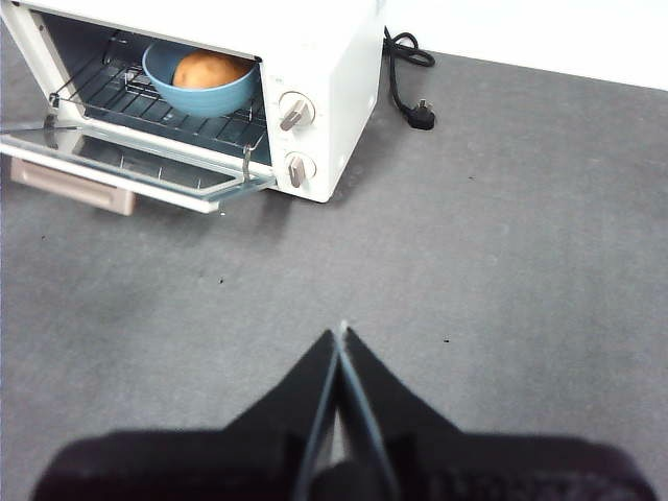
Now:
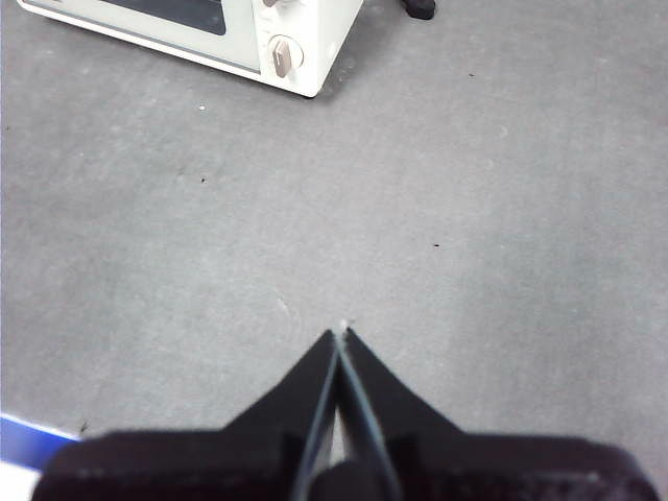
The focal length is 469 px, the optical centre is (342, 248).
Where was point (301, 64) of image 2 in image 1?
[313, 175]
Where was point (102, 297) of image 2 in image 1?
[121, 400]
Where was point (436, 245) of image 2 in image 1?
[446, 341]
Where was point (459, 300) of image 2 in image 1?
[473, 397]
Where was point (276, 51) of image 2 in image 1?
[291, 166]
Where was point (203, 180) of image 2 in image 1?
[221, 281]
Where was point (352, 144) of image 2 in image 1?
[361, 244]
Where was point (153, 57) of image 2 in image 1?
[180, 170]
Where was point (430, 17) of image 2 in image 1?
[430, 127]
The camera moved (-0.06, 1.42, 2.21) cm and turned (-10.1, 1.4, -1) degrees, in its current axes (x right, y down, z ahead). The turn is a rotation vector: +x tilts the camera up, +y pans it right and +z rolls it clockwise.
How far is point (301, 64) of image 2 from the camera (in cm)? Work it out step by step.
Match in image 1: (313, 175)
Lens distortion: small
Corrected for the turn = (313, 175) rotated by (10.1, -1.4, 1) degrees = (302, 86)
Disparity in y = 86 − 64 = 22 px
Pixels from centre = 86 − 248 = -162 px
Depth = (focal length × move down − pixels from centre × move ahead) ÷ disparity = (469 × 1.42 − (-162) × 2.21) ÷ 22 = (665.98 − (-358.02)) ÷ 22 = 1024 ÷ 22 = 46.5 cm
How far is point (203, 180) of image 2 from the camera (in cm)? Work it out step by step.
Match in image 1: (221, 281)
Lens distortion: small
Corrected for the turn = (221, 281) rotated by (10.1, -1.4, 1) degrees = (208, 196)
Disparity in y = 196 − 180 = 16 px
Pixels from centre = 196 − 248 = -52 px
Depth = (focal length × move down − pixels from centre × move ahead) ÷ disparity = (469 × 1.42 − (-52) × 2.21) ÷ 16 = (665.98 − (-114.92)) ÷ 16 = 780.9 ÷ 16 = 48.8 cm
